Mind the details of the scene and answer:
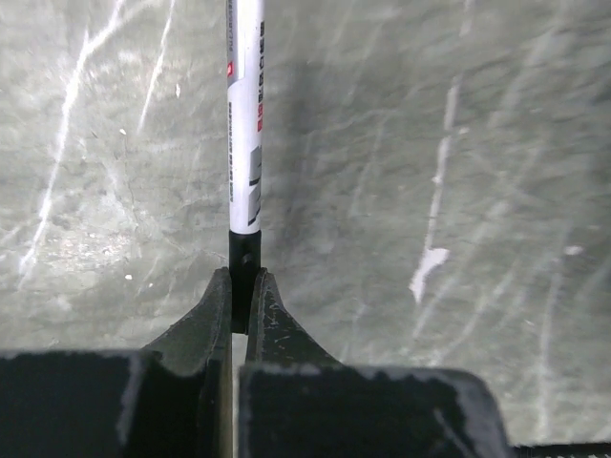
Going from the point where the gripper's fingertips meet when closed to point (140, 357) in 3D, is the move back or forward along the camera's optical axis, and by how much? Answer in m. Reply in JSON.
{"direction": "back", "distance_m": 0.107}

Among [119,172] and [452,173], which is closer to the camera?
[119,172]

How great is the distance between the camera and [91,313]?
193 mm

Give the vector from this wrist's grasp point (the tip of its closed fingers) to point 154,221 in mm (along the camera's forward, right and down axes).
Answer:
(38, -50, -22)

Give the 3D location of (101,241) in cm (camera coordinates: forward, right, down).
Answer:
(18.4, -9.5, 0.6)

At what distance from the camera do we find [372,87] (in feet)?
0.619

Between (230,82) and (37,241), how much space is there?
0.425 ft

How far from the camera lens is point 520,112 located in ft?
0.678

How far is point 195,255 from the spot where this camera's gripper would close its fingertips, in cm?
5.8

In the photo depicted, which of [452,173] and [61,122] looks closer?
[61,122]

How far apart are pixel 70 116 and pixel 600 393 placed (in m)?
0.341

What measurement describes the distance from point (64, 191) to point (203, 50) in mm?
87

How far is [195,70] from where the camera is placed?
0.171 m

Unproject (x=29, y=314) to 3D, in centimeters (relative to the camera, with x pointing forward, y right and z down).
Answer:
(18.7, -13.4, 4.1)

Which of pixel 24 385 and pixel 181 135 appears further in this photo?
pixel 181 135

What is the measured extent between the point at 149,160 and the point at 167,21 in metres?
0.058

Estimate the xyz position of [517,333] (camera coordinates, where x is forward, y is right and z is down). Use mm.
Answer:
(248, 122, 60)

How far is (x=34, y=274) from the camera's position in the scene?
18.2cm

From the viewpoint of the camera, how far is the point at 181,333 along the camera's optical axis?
0.282 ft

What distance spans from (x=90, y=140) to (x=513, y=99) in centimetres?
19.5

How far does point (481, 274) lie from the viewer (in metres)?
0.230

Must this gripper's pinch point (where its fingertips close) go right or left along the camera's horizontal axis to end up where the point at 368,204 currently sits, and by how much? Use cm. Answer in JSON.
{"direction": "right", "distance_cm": 5.1}

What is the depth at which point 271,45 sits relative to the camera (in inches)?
6.86

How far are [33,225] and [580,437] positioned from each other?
0.350 meters

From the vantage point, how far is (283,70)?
0.178 meters

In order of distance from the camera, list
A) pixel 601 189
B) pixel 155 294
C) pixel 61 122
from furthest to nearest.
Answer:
pixel 601 189
pixel 155 294
pixel 61 122

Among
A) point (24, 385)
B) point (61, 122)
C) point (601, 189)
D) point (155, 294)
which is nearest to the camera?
point (24, 385)
